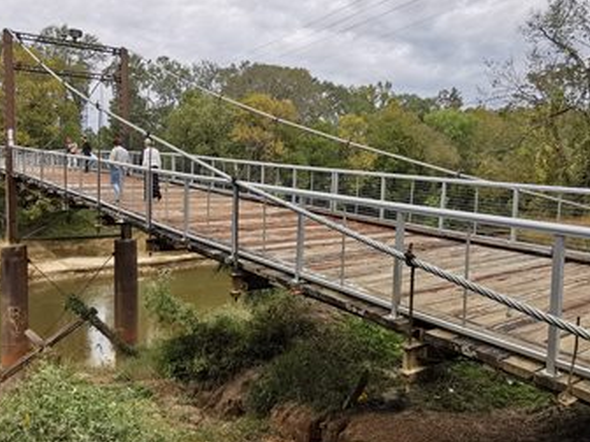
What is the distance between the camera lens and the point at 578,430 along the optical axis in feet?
15.4

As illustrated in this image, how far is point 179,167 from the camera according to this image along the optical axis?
945 inches

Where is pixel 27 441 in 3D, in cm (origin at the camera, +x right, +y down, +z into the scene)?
(-216, 177, 431)

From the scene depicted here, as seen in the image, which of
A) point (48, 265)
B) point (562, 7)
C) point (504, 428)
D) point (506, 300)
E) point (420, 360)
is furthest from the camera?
point (48, 265)

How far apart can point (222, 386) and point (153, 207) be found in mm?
3106

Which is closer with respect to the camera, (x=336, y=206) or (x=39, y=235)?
(x=336, y=206)

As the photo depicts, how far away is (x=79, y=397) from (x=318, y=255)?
277 cm

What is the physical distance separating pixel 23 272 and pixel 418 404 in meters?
8.33

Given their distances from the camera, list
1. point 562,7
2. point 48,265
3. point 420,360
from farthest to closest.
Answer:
point 48,265, point 562,7, point 420,360

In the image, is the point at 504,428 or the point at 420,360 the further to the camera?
the point at 504,428

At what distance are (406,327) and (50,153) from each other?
9.30 meters

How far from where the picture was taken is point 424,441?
4.86m

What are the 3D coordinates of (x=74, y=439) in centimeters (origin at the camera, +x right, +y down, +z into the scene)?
(-182, 179, 441)

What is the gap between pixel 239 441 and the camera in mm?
5476

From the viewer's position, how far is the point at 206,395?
689 cm

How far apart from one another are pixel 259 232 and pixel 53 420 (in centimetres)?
323

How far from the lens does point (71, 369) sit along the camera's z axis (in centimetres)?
767

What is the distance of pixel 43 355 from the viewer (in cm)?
882

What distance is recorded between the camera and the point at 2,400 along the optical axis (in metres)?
5.13

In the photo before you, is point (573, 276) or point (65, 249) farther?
point (65, 249)

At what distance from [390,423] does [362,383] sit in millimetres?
710

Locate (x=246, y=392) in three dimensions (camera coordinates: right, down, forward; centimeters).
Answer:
(-59, 205, 648)

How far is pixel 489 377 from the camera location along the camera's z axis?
240 inches
